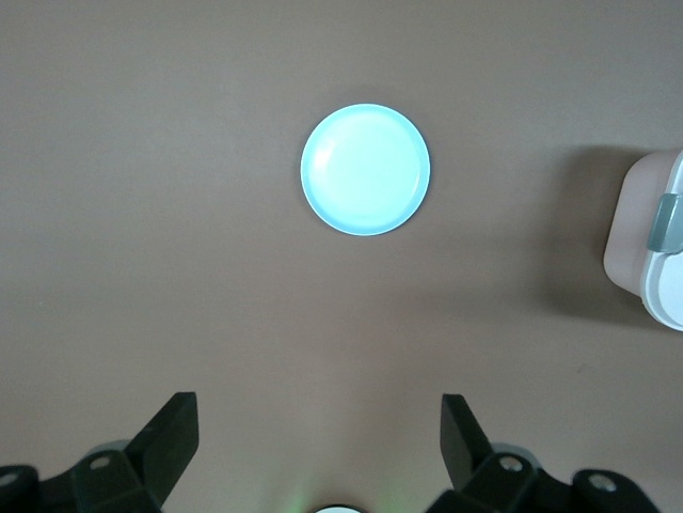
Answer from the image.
- Let me know the depth of the spot at pixel x=70, y=472. Tell me briefly.
- Somewhere near 4.2 inches.
- From this vantage point, how far off is the spot at pixel x=229, y=436? Tell me briefly.
- 27.6 inches.
- Is the spot at pixel x=294, y=49 nearer to the point the photo was taken from than the spot at pixel x=585, y=484?
- nope
- Could you work out the distance between the spot at pixel x=562, y=91 and the spot at pixel x=232, y=219? Tell me briefly.
- About 20.2 inches, straight-line.
